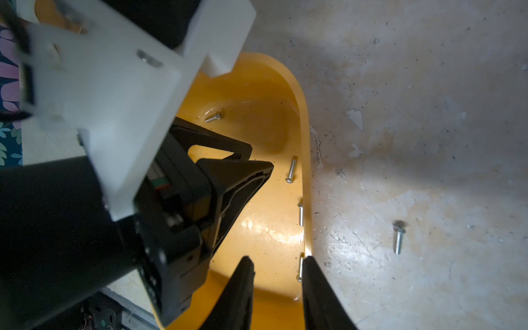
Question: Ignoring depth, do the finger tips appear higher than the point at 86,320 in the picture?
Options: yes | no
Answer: yes

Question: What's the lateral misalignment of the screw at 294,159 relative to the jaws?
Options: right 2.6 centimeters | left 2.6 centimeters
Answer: right 2.6 centimeters

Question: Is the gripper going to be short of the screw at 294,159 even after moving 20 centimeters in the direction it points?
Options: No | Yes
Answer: No

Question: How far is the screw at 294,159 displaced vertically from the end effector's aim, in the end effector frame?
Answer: up 0.7 centimeters

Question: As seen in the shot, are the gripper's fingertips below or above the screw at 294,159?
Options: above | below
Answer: below

